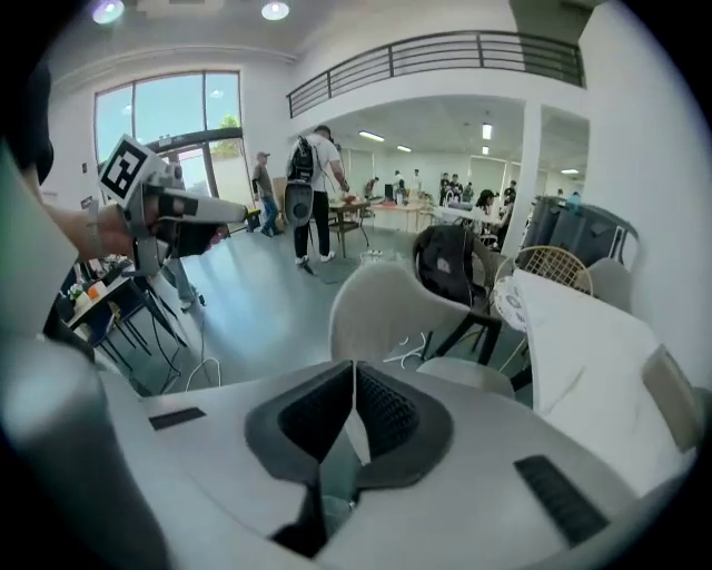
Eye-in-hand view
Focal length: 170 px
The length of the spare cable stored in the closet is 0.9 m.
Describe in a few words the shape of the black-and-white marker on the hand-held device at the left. Flat square
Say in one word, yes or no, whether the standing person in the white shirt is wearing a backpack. Yes
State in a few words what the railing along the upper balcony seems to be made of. Dark painted metal
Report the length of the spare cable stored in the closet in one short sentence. The spare cable is 0.9 m long.
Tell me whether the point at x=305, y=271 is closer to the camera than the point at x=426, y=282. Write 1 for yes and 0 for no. 0
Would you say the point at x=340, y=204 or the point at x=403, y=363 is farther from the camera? point at x=340, y=204
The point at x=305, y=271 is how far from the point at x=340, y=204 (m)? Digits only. 1.00
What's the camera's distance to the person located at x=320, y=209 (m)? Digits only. 1.78
